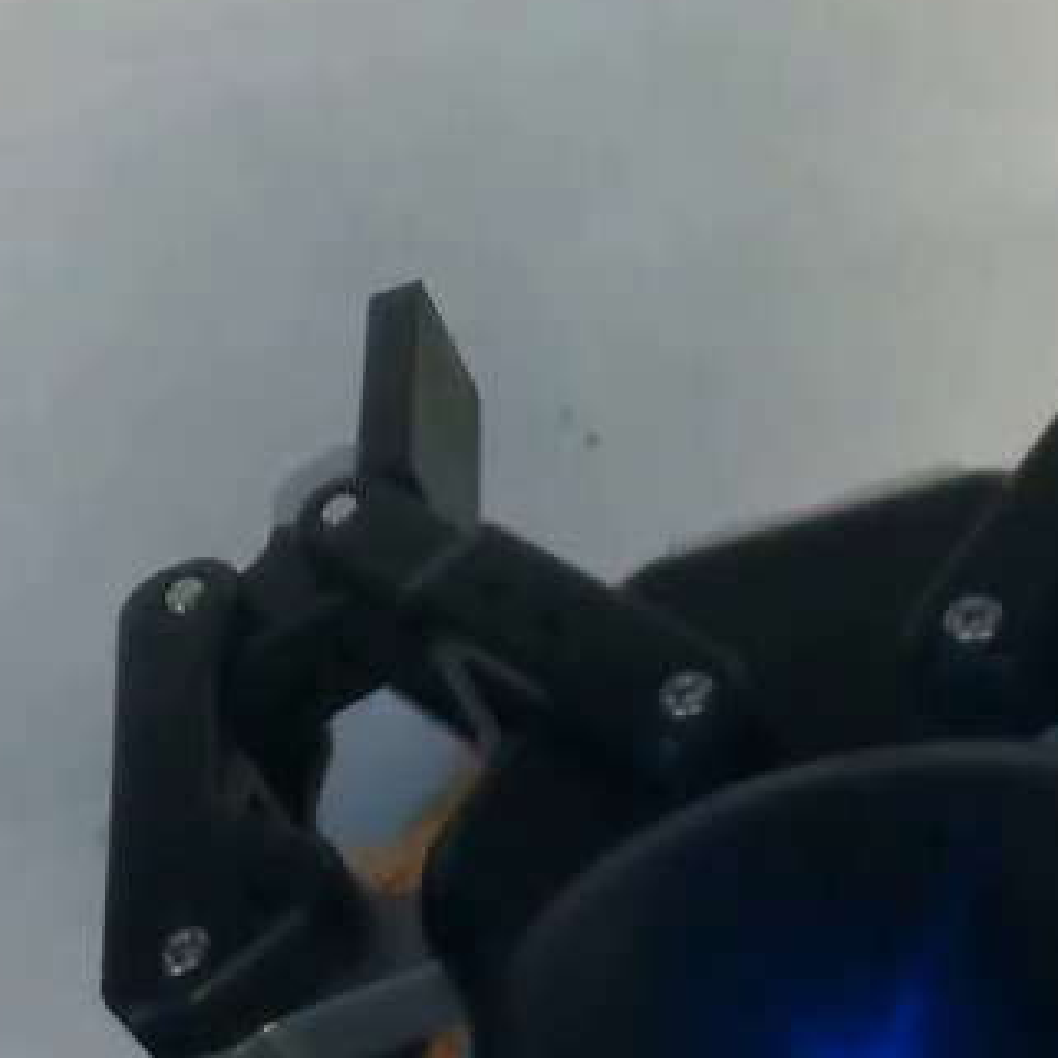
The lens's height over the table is 34.7 centimeters.
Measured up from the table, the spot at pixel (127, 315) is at 0.0 centimeters.
